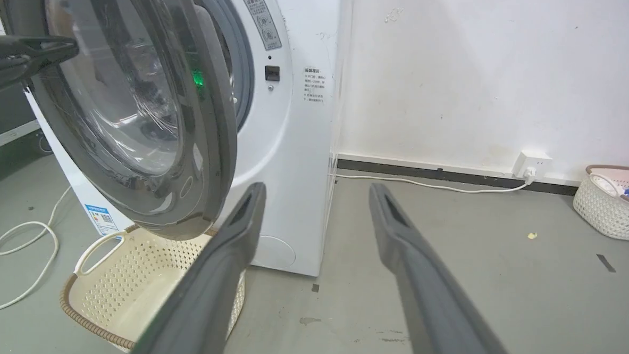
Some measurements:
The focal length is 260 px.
| less depth (the washer at [296, 162] vs the wall at [476, 65]) | the washer |
| distance camera to the cream basket at [147, 273] | 24 inches |
| straight-line distance the washer at [296, 162] to the surface at [487, 296] | 23 inches |
| the surface at [334, 252] camera range | 28 inches |
| distance camera to the surface at [487, 296] | 24 inches |
